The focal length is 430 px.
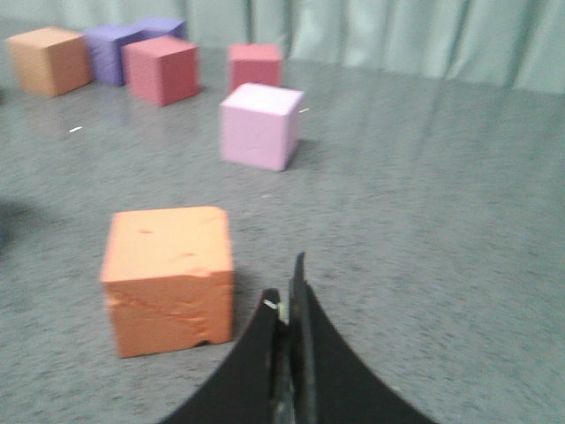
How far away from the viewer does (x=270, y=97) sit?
1.375 feet

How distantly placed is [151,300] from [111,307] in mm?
20

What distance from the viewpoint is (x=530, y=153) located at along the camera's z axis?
48.8 cm

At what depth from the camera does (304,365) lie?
7.9cm

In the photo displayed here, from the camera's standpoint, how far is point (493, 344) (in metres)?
0.269

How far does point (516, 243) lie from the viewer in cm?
35.3

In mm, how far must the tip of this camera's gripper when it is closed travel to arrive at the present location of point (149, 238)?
145

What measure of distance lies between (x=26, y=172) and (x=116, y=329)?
0.239 m

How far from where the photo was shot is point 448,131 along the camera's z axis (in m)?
0.525

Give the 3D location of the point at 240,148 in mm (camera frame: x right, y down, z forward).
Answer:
(-38, -52, 422)

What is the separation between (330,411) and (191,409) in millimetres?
21

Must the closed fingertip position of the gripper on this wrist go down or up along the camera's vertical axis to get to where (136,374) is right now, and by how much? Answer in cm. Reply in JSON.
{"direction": "down", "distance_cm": 6.1}

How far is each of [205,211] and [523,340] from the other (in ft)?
0.697

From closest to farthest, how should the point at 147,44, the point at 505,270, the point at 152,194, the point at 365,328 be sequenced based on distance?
1. the point at 365,328
2. the point at 505,270
3. the point at 152,194
4. the point at 147,44

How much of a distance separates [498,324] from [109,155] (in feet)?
1.192

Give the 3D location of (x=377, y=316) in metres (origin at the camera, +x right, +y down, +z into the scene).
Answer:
(0.063, 0.074, 0.281)

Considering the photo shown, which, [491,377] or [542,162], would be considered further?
[542,162]

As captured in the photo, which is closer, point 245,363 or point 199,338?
point 245,363

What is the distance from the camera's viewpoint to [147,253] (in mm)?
230

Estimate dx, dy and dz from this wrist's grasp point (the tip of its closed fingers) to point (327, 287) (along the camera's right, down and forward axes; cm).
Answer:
(3.0, 2.7, 18.3)

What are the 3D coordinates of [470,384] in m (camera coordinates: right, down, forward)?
(0.106, 0.102, 0.244)

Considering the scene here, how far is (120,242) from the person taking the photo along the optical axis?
0.236 m

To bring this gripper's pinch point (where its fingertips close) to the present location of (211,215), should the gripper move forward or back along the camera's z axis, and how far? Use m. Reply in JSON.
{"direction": "forward", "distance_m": 0.145}

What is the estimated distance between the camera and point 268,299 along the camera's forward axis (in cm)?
10.4

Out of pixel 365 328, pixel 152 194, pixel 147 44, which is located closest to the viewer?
pixel 365 328

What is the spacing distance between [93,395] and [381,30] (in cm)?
62.3

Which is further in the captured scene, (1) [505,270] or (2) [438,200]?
(2) [438,200]
